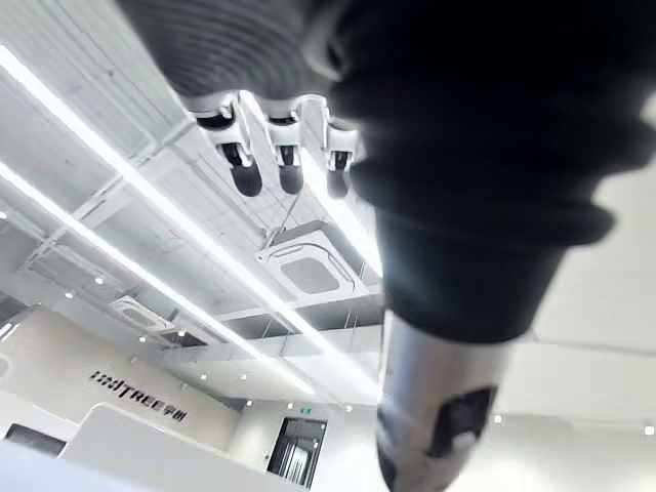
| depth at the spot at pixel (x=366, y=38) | 6.0 centimetres |
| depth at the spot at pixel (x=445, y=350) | 7.4 centimetres |
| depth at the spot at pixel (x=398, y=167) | 6.2 centimetres |
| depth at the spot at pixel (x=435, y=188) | 6.0 centimetres |
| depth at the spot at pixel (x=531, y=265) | 6.1 centimetres |
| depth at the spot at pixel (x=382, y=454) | 12.8 centimetres |
